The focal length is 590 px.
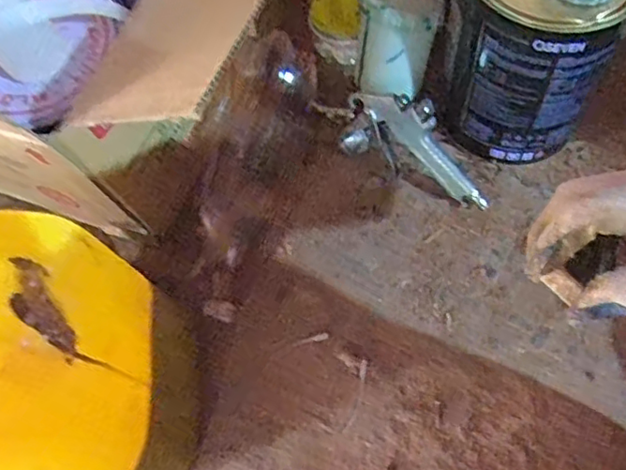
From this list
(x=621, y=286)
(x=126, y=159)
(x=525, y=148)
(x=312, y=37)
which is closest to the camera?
(x=621, y=286)

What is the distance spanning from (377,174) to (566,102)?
0.22 meters

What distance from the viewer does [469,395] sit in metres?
0.56

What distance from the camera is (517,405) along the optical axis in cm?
54.8

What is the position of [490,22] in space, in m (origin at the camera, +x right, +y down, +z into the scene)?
(0.157, -0.185, 0.520)

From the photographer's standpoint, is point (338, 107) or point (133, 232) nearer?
point (133, 232)

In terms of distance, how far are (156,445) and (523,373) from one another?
363 millimetres

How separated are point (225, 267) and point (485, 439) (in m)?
0.31

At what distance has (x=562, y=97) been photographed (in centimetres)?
56.6

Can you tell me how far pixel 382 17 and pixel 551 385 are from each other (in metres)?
0.39

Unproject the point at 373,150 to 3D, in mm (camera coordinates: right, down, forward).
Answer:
(70, -94, 677)

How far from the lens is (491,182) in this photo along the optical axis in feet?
2.15

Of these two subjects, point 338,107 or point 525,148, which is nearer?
point 525,148

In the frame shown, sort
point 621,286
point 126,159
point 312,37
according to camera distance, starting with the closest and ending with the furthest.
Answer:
point 621,286
point 126,159
point 312,37

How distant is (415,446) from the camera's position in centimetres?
55.2

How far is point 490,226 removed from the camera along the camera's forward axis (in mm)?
635

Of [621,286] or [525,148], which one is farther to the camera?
[525,148]

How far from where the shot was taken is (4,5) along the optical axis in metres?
0.50

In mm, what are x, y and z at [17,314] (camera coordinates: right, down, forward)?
(-180, 51, 400)

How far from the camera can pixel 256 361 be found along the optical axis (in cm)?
60.1

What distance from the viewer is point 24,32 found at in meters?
0.52

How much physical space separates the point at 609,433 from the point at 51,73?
1.950ft

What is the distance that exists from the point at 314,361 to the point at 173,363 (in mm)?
135
